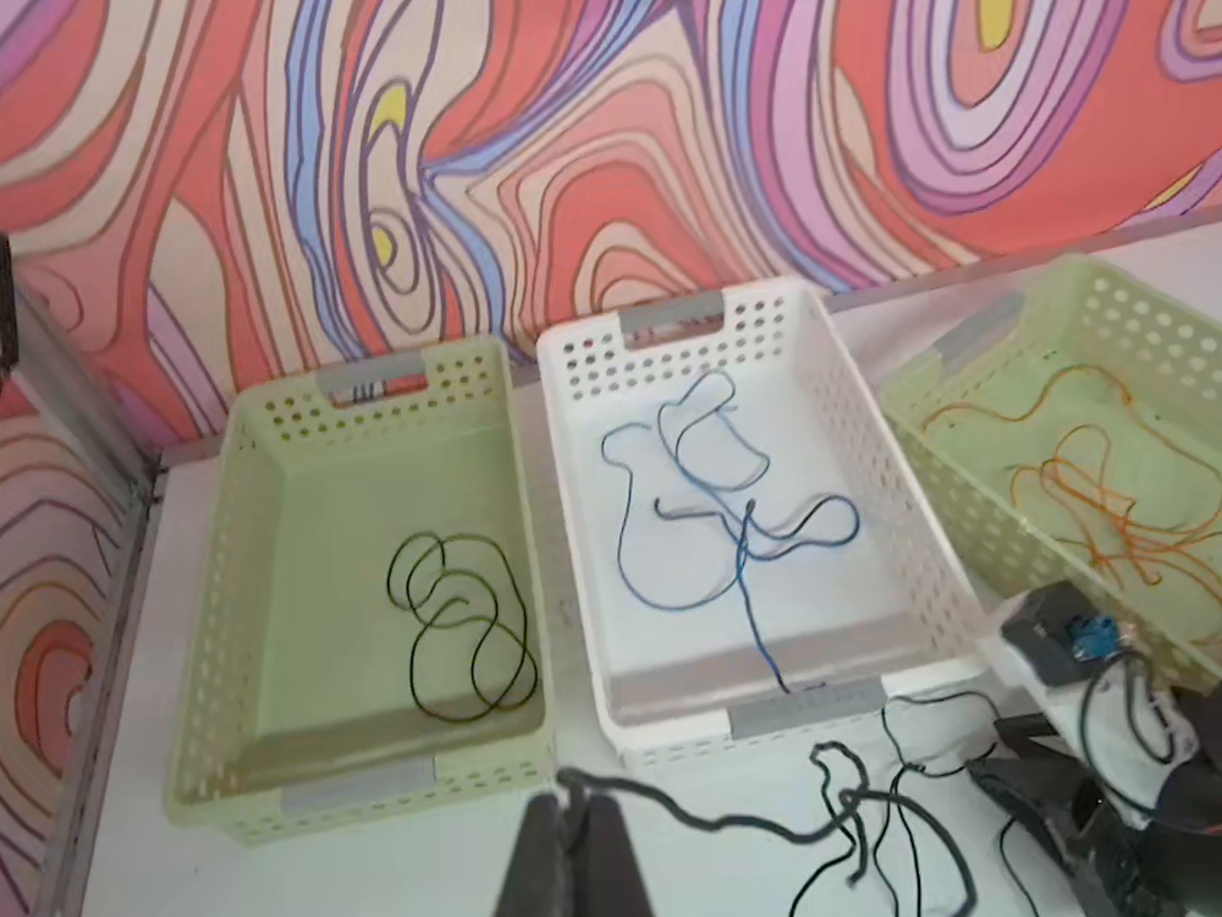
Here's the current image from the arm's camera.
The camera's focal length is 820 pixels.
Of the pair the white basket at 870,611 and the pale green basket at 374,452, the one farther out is the pale green basket.
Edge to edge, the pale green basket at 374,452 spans 8.6 inches.
